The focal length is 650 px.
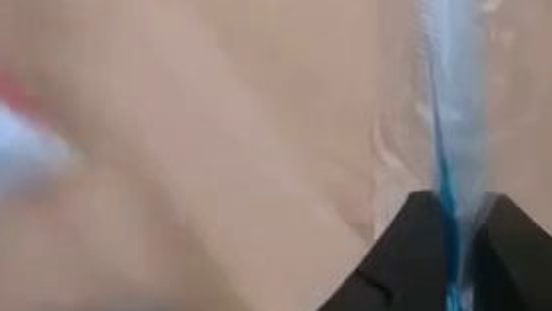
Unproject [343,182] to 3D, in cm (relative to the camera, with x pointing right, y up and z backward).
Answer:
(1.8, -0.7, -16.6)

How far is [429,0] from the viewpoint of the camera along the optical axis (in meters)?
0.145

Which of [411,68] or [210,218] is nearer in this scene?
[411,68]

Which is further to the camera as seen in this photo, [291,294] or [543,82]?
[291,294]

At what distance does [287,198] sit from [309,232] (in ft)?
0.035

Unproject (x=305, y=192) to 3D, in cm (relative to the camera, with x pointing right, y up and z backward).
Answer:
(0.8, -1.0, -17.3)

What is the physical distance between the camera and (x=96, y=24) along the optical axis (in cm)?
20.3

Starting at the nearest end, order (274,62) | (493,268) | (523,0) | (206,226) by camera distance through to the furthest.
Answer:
(493,268)
(523,0)
(274,62)
(206,226)

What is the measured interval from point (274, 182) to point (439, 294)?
110mm

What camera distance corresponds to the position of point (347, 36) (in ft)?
0.521

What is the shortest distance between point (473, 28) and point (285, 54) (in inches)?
1.98

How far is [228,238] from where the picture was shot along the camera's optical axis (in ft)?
0.621

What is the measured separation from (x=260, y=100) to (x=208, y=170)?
0.088 feet

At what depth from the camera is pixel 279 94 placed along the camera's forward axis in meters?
0.172

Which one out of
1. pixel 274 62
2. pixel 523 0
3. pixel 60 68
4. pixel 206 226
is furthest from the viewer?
pixel 60 68

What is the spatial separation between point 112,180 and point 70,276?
0.126ft

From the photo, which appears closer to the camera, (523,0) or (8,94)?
(523,0)

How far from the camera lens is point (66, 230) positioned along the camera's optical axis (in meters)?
0.224

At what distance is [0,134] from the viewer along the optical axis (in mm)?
229

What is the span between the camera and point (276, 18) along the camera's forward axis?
0.169m

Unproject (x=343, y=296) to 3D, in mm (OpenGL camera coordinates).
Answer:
(7, -15, -70)

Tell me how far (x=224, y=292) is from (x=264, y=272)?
1.6 cm

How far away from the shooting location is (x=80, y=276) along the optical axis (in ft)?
0.734
